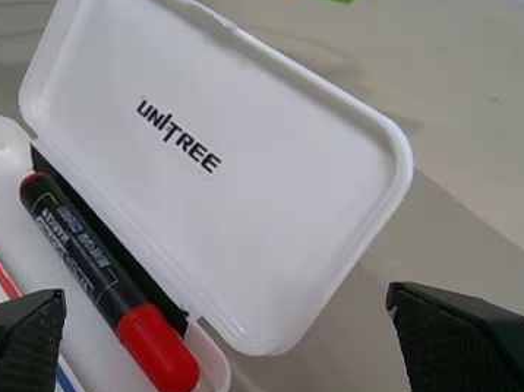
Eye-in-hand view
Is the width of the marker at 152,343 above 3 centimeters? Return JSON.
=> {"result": false}
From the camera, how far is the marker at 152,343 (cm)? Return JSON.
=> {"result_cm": 17.2}
